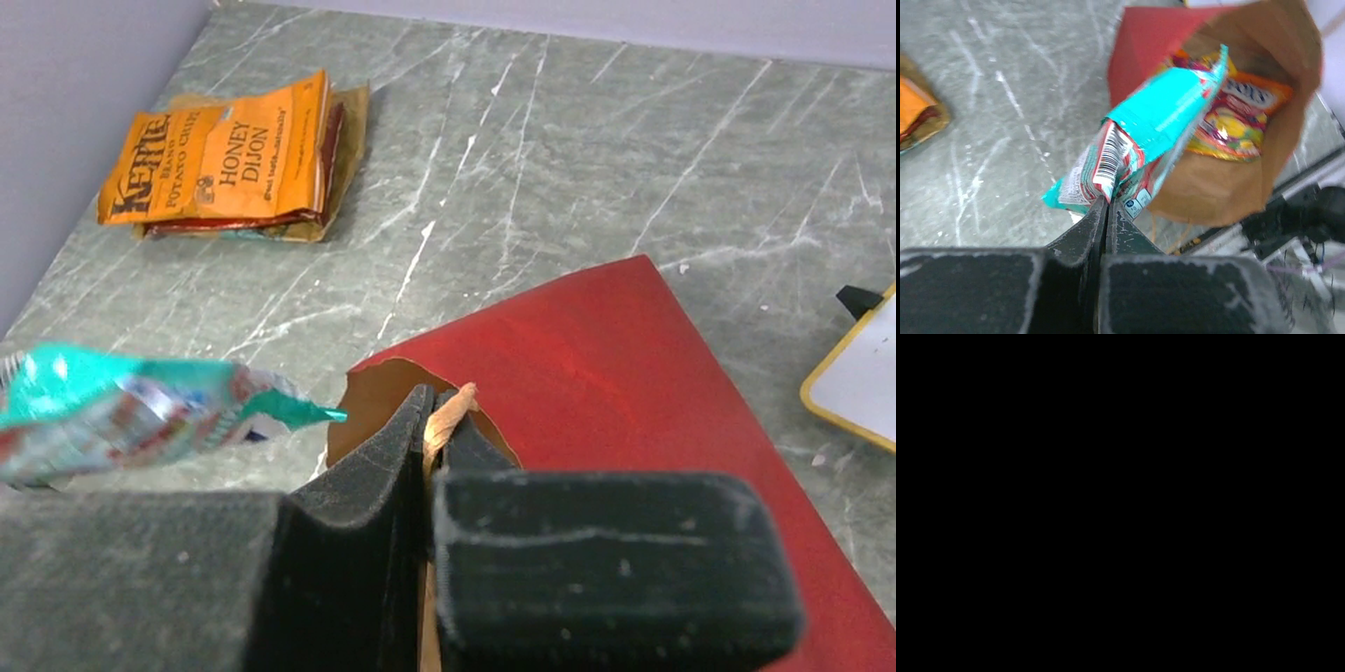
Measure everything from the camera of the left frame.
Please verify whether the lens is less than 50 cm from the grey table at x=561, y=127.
Nope.
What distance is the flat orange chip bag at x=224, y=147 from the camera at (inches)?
Roughly 24.6 in.
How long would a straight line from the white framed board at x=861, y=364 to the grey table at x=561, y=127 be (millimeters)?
Roughly 365 mm.
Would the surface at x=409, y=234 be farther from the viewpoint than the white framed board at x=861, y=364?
Yep.
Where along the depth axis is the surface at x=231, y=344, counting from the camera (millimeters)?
Roughly 611 mm.
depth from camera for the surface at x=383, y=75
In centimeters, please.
Roughly 69.4 cm.
